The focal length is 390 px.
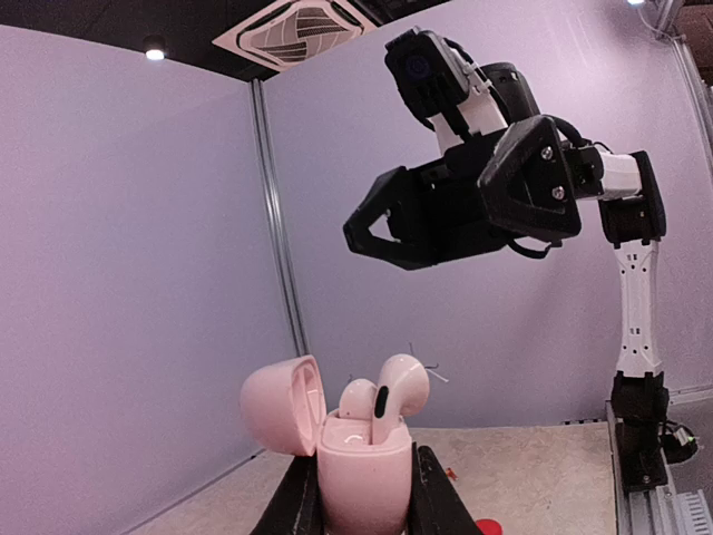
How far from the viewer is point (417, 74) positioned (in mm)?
211

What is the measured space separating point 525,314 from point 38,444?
0.921 m

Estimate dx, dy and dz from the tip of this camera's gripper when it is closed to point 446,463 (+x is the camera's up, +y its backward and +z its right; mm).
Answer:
(-297, -541, 157)

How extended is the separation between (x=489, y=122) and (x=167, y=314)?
0.690m

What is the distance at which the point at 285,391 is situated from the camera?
0.076 metres

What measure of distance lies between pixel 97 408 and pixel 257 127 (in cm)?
79.5

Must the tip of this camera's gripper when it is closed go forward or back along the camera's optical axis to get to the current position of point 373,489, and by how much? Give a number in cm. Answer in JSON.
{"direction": "back", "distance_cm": 2.8}

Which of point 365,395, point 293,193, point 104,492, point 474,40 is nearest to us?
point 365,395

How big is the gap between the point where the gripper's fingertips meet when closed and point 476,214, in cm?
17.3

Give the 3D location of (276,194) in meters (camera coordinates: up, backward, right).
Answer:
(0.196, -1.016, -0.214)

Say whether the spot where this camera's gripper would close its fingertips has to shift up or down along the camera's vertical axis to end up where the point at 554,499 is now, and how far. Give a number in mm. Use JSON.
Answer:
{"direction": "down", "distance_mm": 279}

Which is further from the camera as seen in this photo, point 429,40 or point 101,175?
point 101,175

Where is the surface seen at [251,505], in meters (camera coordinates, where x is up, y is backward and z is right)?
(-0.414, -0.587, -0.186)

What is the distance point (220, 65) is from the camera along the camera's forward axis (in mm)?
2941

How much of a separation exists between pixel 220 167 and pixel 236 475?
692mm

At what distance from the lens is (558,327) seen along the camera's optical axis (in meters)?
0.716

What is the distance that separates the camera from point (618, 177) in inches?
14.24

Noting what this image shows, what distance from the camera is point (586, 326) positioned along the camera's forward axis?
68.7cm

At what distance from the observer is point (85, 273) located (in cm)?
57.0

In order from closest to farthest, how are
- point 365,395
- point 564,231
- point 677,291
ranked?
point 365,395
point 564,231
point 677,291

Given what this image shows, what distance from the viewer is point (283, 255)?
1018 millimetres

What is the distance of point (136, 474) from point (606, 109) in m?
1.119

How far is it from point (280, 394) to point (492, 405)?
83.5cm

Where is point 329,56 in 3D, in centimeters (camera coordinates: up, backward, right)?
(53.4, -89.3, -7.2)

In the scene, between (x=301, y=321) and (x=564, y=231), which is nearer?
(x=564, y=231)

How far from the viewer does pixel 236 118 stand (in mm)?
947

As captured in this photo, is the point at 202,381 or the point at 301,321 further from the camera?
the point at 301,321
